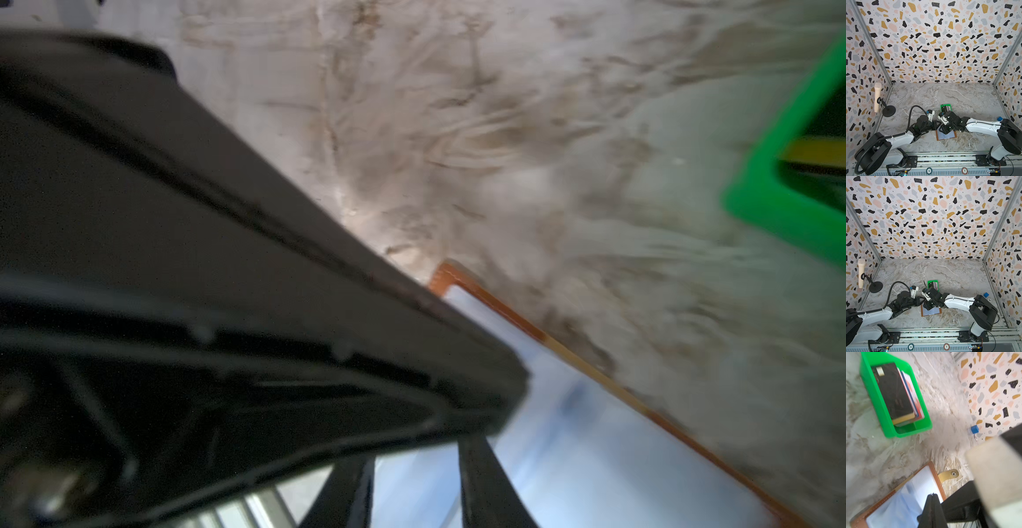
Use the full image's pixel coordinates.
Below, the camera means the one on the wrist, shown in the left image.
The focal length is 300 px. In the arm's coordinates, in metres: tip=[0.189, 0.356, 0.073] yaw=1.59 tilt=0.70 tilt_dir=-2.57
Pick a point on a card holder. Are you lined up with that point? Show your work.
Card holder: at (571, 457)
Where the gripper would land if lowered vertically: (465, 386)
Gap right in the image ≈ 0.047 m
Gap up in the image ≈ -0.023 m
Image right, in the arm's axes = (cos(yaw), sin(yaw)) = (cos(1.59), sin(1.59)) = (-0.019, 1.000)
Image up, in the arm's axes = (-sin(yaw), cos(yaw)) = (-1.000, -0.019)
Move = gap right × image right + gap up × image up = 0.047 × (-0.019, 1.000) + (-0.023) × (-1.000, -0.019) = (0.022, 0.047) m
New position = tip + move = (0.189, 0.356) + (0.022, 0.047) = (0.211, 0.403) m
Distance to move = √(0.022² + 0.047²) = 0.052 m
Lined up (within 0.02 m)? 0.052 ≥ 0.02, so no
